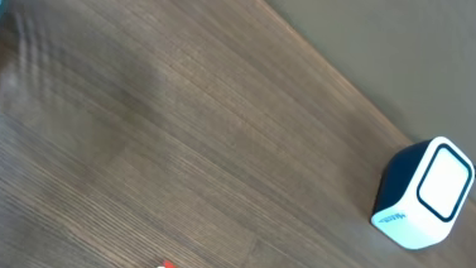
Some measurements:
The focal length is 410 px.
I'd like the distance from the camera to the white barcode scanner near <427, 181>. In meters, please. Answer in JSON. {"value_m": 0.491}
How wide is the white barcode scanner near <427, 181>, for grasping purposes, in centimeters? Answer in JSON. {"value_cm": 9.9}
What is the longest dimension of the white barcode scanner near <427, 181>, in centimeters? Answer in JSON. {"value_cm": 14.2}
